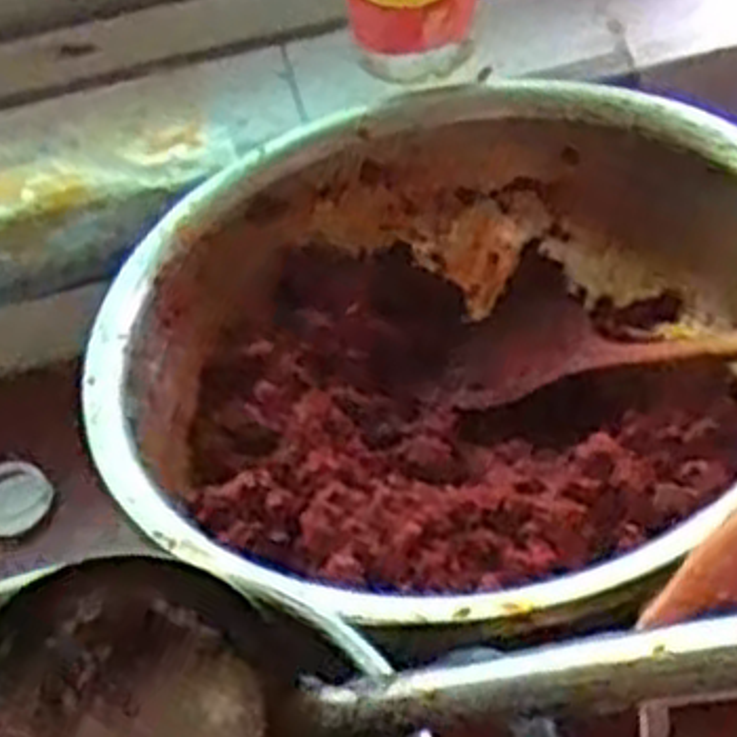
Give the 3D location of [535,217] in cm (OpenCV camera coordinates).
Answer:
(9.8, -8.8, 85.0)

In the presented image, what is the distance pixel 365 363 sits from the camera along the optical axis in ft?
2.601

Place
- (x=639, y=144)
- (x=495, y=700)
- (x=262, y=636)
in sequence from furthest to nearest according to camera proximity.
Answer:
(x=639, y=144) → (x=262, y=636) → (x=495, y=700)

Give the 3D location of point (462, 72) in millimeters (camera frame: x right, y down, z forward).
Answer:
(56, -178, 873)

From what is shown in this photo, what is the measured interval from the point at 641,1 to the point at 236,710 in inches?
22.57

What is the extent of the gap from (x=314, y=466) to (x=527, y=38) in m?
0.349

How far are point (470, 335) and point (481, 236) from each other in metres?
0.063

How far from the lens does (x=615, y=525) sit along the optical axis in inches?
26.00

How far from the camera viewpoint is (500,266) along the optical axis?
86.5cm

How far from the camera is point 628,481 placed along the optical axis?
66.3cm

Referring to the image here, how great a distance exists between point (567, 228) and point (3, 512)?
13.88 inches

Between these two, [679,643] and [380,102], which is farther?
[380,102]

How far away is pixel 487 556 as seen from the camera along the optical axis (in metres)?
0.649

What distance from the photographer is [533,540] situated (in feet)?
2.152

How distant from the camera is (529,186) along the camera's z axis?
0.842 metres

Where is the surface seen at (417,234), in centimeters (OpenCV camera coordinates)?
(2.9, -7.9, 86.3)

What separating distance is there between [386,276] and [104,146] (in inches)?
7.34

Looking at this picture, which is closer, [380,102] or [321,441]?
[321,441]

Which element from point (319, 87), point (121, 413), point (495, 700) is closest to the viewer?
point (495, 700)

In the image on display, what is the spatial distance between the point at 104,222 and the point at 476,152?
0.706ft

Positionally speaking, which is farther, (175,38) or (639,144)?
(175,38)

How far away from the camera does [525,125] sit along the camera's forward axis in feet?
2.698

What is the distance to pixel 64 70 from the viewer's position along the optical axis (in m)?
0.905
